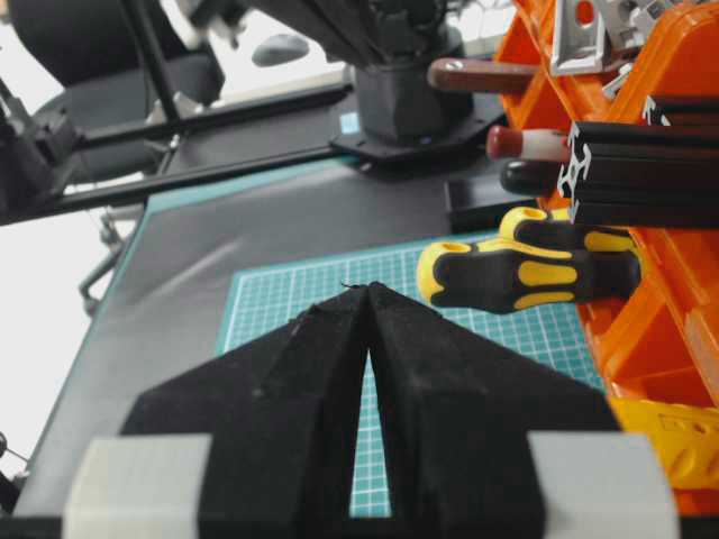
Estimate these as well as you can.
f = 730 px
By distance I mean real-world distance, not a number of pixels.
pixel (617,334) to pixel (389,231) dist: 38.2 cm
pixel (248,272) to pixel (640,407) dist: 44.5 cm
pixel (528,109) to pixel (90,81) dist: 166.2 cm
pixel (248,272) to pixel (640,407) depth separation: 40.0 cm
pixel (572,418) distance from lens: 7.4 cm
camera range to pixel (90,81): 184.5 cm
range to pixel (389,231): 64.9 cm
